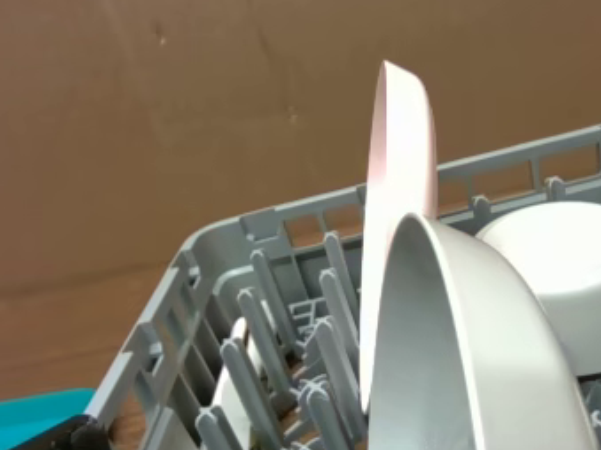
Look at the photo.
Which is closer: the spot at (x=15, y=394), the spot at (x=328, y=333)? spot at (x=328, y=333)
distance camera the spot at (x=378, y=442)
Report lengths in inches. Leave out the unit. 8.1
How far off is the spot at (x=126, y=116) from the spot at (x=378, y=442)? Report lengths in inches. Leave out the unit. 20.6
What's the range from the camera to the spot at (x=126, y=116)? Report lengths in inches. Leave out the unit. 25.4
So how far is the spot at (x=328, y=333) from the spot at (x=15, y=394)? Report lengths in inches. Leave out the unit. 14.0
